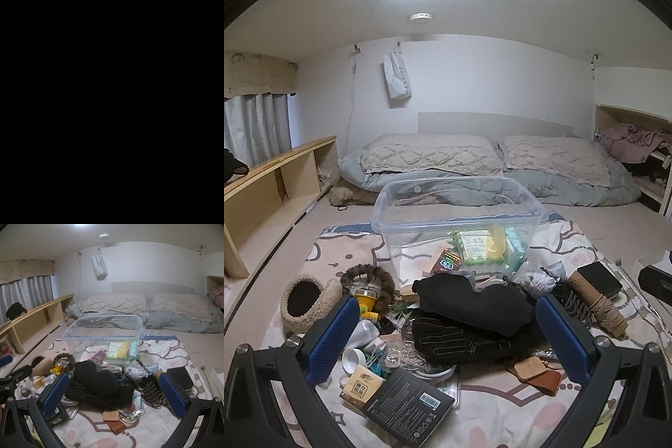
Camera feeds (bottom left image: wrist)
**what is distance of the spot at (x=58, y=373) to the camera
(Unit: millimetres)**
450 millimetres

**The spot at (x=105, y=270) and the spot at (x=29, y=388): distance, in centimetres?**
134.0 centimetres

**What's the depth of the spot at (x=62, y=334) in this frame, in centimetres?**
47.6 centimetres

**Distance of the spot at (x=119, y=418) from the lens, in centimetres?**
28.0 centimetres

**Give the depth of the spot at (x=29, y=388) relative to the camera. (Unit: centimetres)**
33.9 centimetres

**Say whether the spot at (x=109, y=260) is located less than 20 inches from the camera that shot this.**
no

